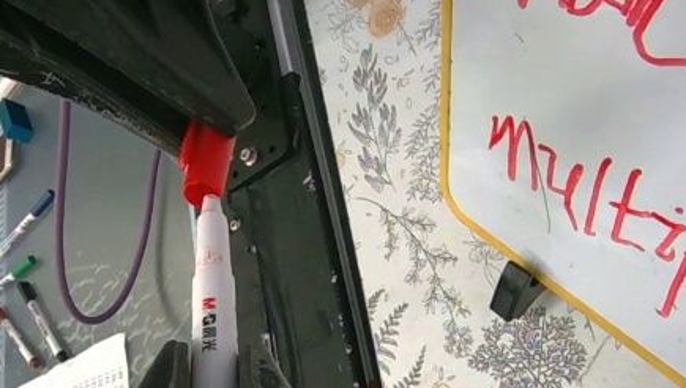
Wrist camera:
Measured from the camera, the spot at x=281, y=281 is 0.484 meters away.
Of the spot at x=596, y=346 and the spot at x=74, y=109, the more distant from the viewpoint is the spot at x=74, y=109.
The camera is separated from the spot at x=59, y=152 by 0.736 meters.
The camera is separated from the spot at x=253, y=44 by 0.556 meters.
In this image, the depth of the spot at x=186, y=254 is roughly 0.556 meters.
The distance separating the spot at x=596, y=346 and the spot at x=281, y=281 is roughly 0.214 meters.
